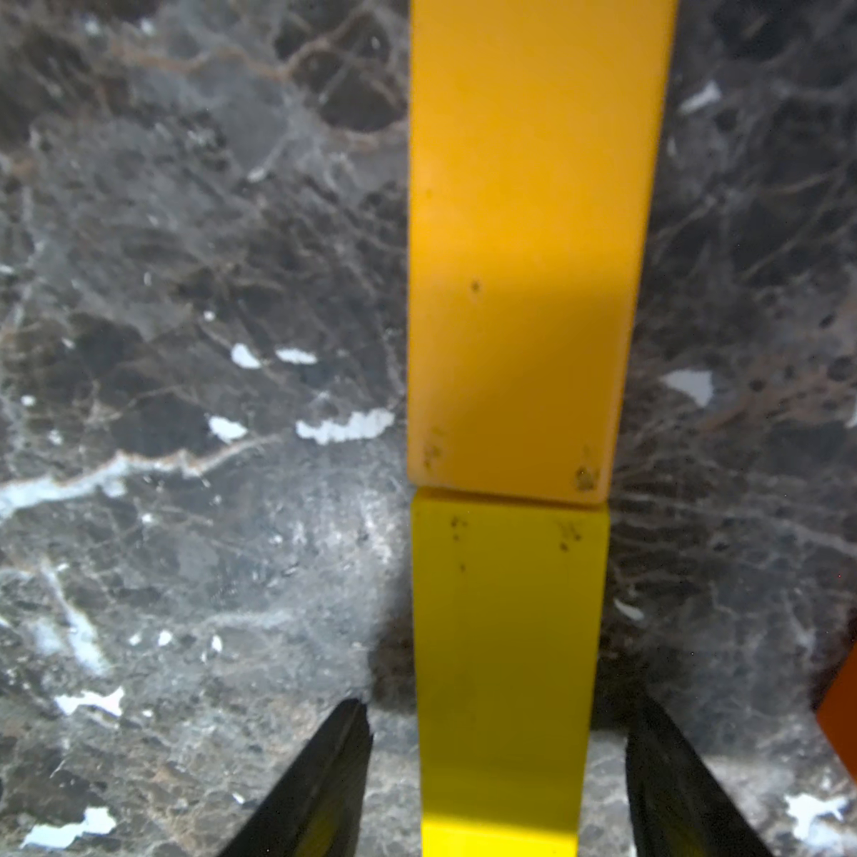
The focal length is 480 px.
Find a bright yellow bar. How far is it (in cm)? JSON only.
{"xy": [535, 78], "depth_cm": 5.4}
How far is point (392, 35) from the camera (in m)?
0.067
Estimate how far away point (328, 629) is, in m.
0.097
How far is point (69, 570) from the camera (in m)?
0.100
